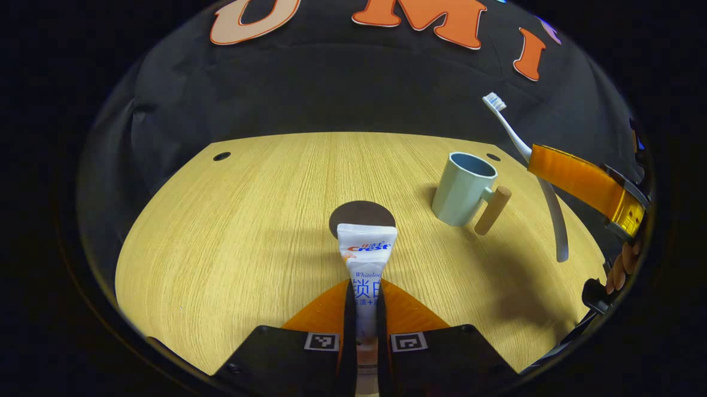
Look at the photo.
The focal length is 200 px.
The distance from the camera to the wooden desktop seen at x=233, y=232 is 0.224 m.
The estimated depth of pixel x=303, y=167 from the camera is 0.360 m.
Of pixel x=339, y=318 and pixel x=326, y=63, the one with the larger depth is pixel x=326, y=63.
